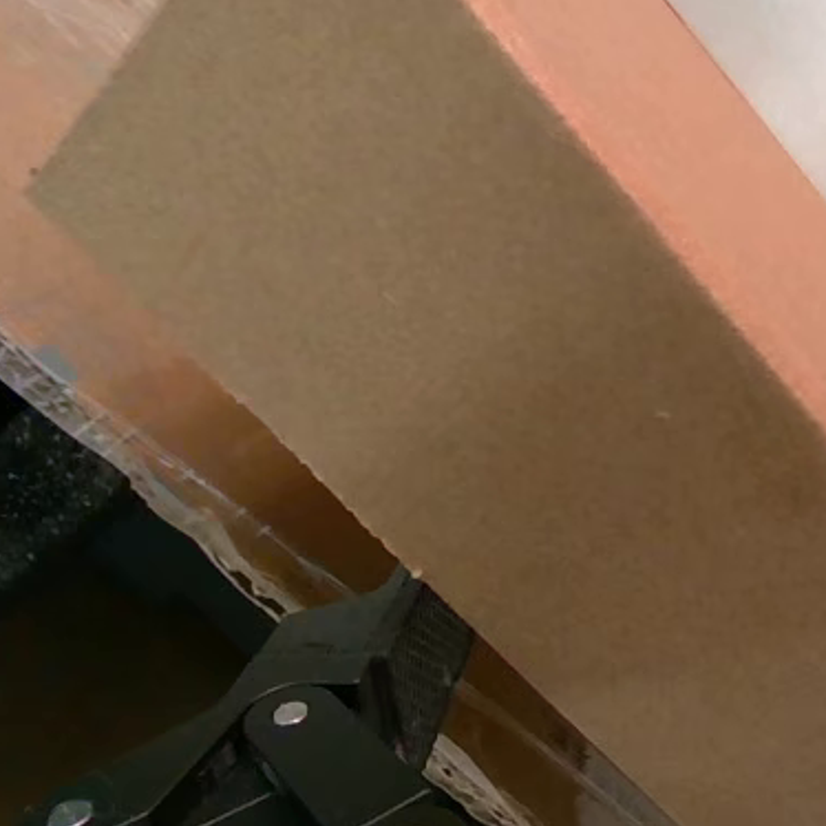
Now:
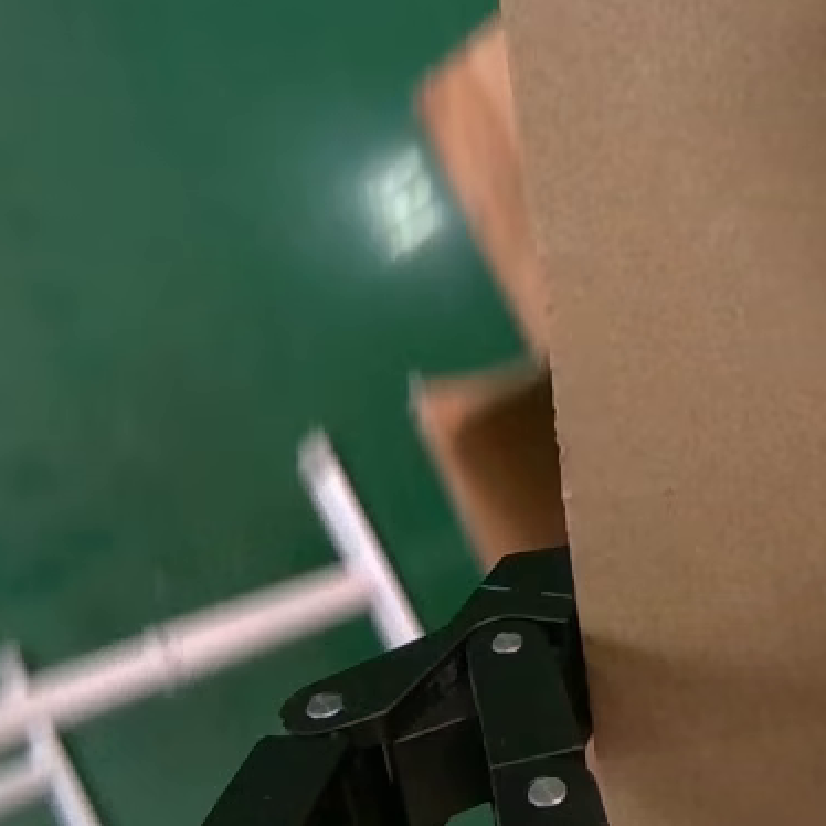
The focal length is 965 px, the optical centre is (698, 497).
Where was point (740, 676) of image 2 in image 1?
moved
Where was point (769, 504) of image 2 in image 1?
moved
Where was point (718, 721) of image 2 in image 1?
moved
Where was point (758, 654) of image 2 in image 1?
moved
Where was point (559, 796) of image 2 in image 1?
on the gripper
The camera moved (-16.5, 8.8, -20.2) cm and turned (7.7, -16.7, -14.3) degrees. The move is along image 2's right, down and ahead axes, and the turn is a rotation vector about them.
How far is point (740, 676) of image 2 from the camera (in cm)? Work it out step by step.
Match in image 1: it moved, so can't triangulate
Estimated depth ≈ 12.8 cm
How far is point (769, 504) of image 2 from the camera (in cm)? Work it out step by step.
Match in image 1: it moved, so can't triangulate
Estimated depth ≈ 11.9 cm
